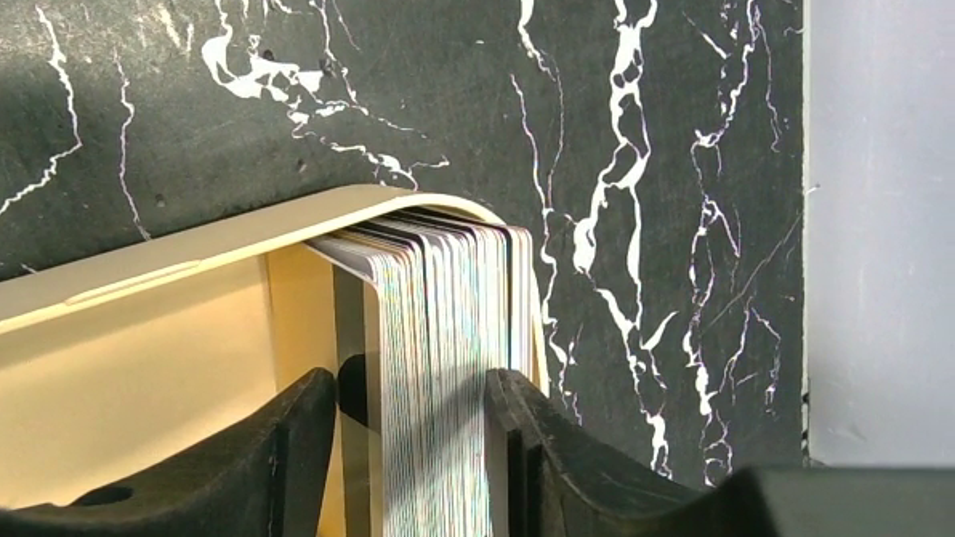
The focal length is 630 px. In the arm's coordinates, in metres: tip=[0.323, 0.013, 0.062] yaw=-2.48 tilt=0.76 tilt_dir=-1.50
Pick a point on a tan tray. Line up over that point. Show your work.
Tan tray: pixel (84, 371)
Where the gripper would land: (409, 380)
Gap right in the image ≈ -0.067 m
Gap up in the image ≈ -0.003 m
Image right, in the arm's axes = (cos(yaw), sin(yaw)) = (cos(-2.48), sin(-2.48)) = (-0.789, -0.614)
Image up, in the arm's axes = (-sin(yaw), cos(yaw)) = (0.614, -0.789)
Move = gap right * image right + gap up * image up = -0.067 * (-0.789, -0.614) + (-0.003) * (0.614, -0.789) = (0.051, 0.044) m
Goal = tip + move = (0.323, 0.013) + (0.051, 0.044) = (0.374, 0.057) m
Distance to move = sqrt(0.051^2 + 0.044^2) = 0.067 m
Lined up before moving (within 0.02 m)? 0.067 >= 0.02, so no
